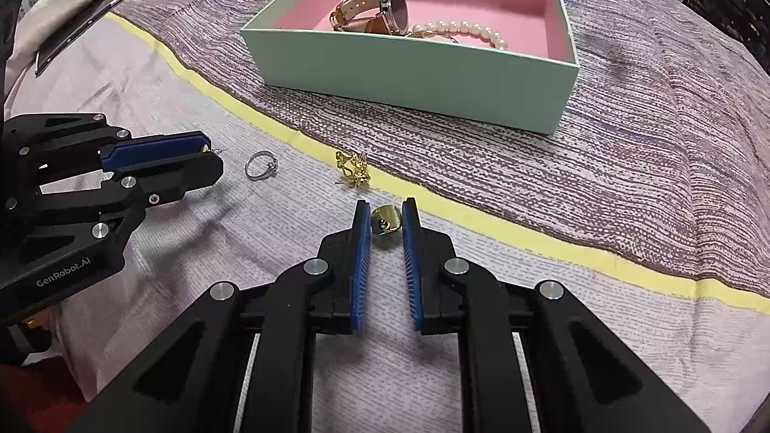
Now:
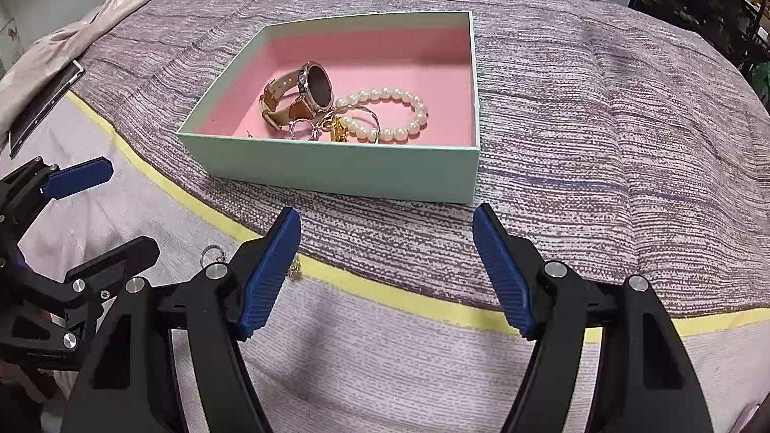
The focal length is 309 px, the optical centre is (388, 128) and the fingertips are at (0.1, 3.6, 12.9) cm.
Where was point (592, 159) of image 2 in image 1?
[657, 119]
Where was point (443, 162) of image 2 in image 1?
[539, 77]
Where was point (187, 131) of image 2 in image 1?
[254, 28]
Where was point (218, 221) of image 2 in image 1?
[271, 128]
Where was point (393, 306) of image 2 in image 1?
[473, 229]
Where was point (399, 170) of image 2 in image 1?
[490, 81]
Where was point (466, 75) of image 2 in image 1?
[541, 24]
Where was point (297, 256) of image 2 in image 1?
[366, 167]
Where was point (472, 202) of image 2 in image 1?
[553, 134]
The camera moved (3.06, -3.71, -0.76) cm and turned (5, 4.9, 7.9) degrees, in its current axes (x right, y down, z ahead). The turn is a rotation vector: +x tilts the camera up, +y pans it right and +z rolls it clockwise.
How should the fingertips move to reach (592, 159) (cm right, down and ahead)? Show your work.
Same point in image 1: (657, 119)
Lens distortion: too large to triangulate
Depth ≈ 17.1 cm
Right of the camera ≈ 13.5 cm
Down from the camera ≈ 2.1 cm
Offset = (right, down, depth) - fingertips = (13.5, 2.1, 17.1) - (0.1, 3.6, 12.9) = (13.4, -1.5, 4.2) cm
Would the fingertips close on that exact spot? no
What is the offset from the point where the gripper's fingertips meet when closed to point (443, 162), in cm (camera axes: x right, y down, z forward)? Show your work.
Same point in image 1: (539, 77)
Lens distortion: too large to triangulate
Depth ≈ 14.4 cm
Right of the camera = (x - centre x) × depth / focal length = (443 - 388) × 14.4 / 309 = 2.6 cm
Down from the camera = (y - centre y) × depth / focal length = (162 - 128) × 14.4 / 309 = 1.6 cm
Offset = (right, down, depth) - fingertips = (2.6, 1.6, 14.4) - (0.1, 3.6, 12.9) = (2.5, -2.0, 1.5) cm
Would the fingertips close on that exact spot? no
